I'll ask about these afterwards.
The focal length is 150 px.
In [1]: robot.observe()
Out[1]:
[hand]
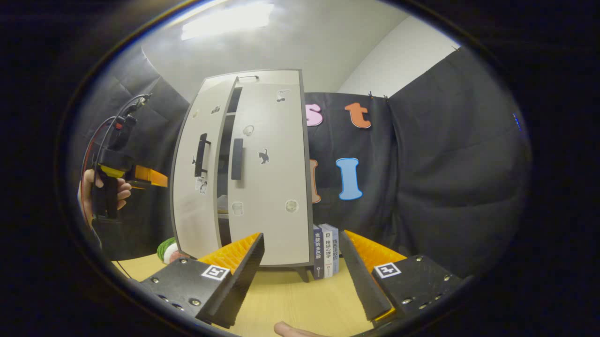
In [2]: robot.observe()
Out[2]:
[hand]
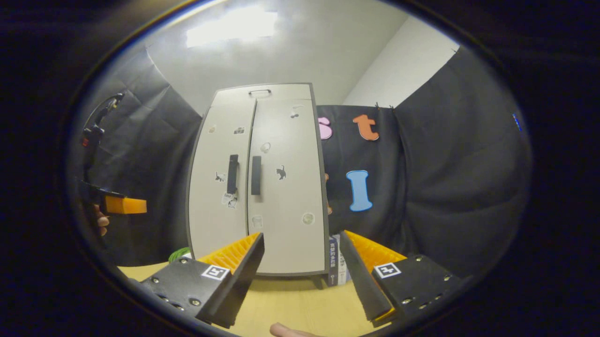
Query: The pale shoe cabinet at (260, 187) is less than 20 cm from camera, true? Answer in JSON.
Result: {"answer": false}
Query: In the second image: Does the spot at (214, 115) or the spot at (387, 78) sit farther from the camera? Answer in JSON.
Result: {"answer": "spot at (387, 78)"}
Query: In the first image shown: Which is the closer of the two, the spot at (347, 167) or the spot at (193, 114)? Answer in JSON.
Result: {"answer": "spot at (193, 114)"}
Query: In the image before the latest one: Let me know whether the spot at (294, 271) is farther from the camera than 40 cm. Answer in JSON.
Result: {"answer": true}
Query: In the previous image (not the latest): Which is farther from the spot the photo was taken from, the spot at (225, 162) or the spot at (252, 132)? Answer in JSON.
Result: {"answer": "spot at (225, 162)"}
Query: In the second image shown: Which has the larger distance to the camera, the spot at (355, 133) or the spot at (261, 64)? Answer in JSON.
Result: {"answer": "spot at (261, 64)"}
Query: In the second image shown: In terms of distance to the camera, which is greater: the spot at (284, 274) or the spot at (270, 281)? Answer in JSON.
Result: {"answer": "spot at (270, 281)"}
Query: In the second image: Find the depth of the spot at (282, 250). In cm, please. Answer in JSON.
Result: {"answer_cm": 43.8}
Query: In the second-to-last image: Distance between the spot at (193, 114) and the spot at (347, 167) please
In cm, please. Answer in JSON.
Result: {"answer_cm": 99.1}
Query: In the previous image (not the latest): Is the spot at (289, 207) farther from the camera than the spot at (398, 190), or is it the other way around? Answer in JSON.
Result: {"answer": "spot at (398, 190)"}
